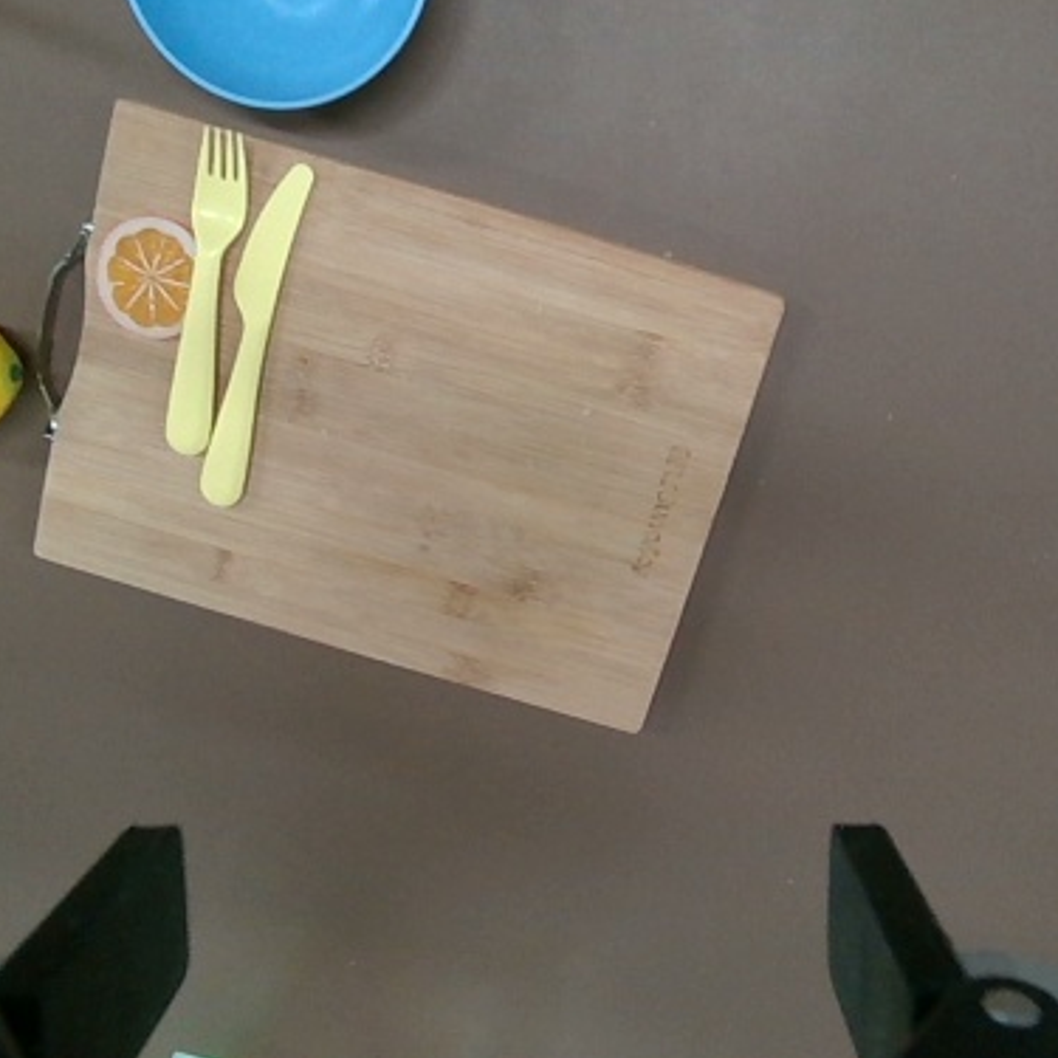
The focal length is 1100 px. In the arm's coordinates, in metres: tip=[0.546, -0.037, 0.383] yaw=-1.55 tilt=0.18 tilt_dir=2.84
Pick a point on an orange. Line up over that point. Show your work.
Orange: at (148, 252)
Going straight down, the gripper lands at: (601, 360)
Offset right in the picture ~ -0.219 m
Offset up in the picture ~ 0.057 m
Picture right, in the arm's axes = (cos(yaw), sin(yaw)) = (cos(-1.55), sin(-1.55)) = (0.021, -1.000)
Picture up, in the arm's axes = (-sin(yaw), cos(yaw)) = (1.000, 0.021)
Move = offset right * picture right + offset up * picture up = -0.219 * (0.021, -1.000) + 0.057 * (1.000, 0.021) = (0.052, 0.220) m
New position = tip + move = (0.546, -0.037) + (0.052, 0.220) = (0.598, 0.183) m
Distance to move = sqrt(0.052**2 + 0.220**2) = 0.226 m
Already lined up (within 0.02 m)? 0.226 >= 0.02, so no
